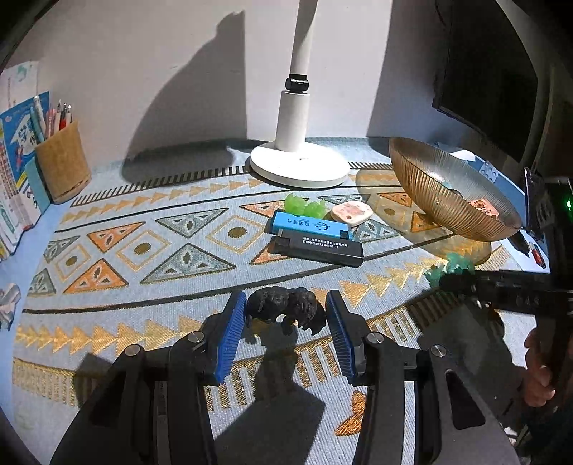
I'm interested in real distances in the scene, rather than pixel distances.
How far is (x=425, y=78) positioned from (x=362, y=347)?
609mm

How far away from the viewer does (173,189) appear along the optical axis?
10.34 inches

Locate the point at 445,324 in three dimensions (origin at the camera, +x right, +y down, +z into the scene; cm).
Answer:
(14.6, 7.8, 14.8)

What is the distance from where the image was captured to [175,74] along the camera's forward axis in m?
0.250

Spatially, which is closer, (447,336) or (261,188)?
(447,336)

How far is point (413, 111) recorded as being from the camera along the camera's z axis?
0.412 m

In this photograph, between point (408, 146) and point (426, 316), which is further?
point (408, 146)

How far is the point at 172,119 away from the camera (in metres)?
0.304

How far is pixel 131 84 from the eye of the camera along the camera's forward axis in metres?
0.229

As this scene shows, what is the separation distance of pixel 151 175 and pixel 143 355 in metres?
0.308

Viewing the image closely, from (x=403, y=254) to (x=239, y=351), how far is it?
186 millimetres

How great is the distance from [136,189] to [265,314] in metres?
0.269

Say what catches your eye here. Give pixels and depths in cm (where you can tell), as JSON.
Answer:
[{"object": "light green toy", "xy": [304, 206], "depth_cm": 22.6}, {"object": "blue lighter", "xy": [308, 225], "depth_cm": 21.1}, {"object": "black lighter", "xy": [318, 250], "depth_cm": 18.9}, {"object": "cork pen cup", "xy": [62, 161]}, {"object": "dark monitor", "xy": [483, 72]}]

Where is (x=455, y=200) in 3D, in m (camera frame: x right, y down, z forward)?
(0.186, -0.041, 0.183)

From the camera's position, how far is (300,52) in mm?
231

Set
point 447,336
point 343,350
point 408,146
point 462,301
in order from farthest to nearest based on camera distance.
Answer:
1. point 408,146
2. point 462,301
3. point 447,336
4. point 343,350

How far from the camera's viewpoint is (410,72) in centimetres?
33.5

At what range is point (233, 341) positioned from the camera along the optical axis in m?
0.088
